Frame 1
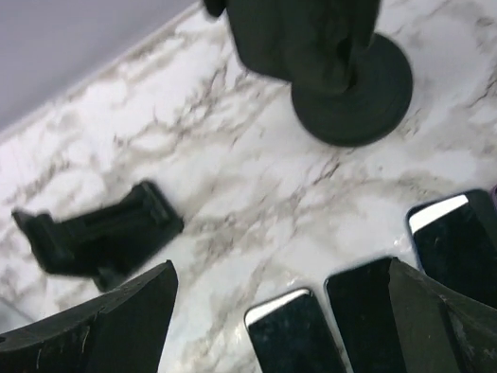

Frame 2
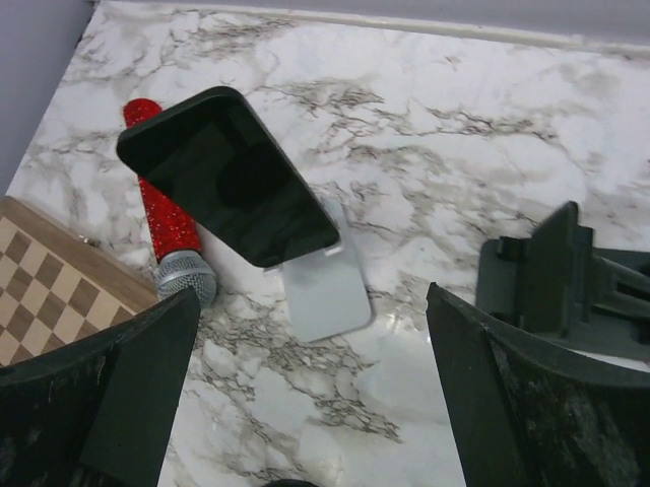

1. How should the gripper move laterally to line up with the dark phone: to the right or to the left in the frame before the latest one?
right
